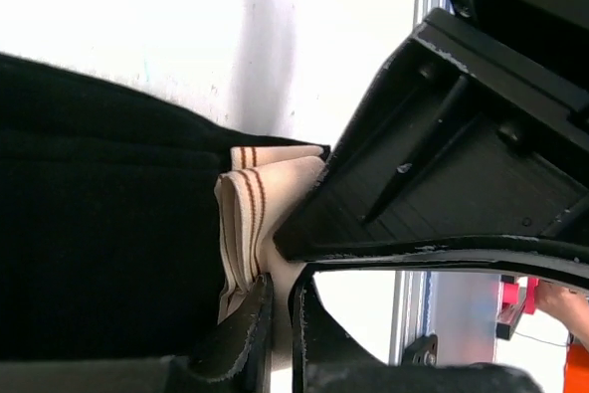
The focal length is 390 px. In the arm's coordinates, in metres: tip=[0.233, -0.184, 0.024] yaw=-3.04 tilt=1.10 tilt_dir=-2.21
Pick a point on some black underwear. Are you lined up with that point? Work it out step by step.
Black underwear: pixel (104, 226)
Going straight down, the gripper lands at: (251, 273)
Offset right in the picture ~ -0.059 m
Offset up in the picture ~ 0.027 m
Picture right, in the arm's axes = (cos(yaw), sin(yaw)) = (cos(-3.04), sin(-3.04)) = (-0.995, -0.101)
Picture up, in the arm's axes = (-sin(yaw), cos(yaw)) = (0.101, -0.995)
Move = offset right * picture right + offset up * picture up = -0.059 * (-0.995, -0.101) + 0.027 * (0.101, -0.995) = (0.061, -0.021) m
New position = tip + move = (0.233, -0.184) + (0.061, -0.021) = (0.294, -0.205) m
Distance to move = sqrt(0.061**2 + (-0.021)**2) = 0.065 m
Lined up (within 0.02 m)? 0.065 >= 0.02, so no
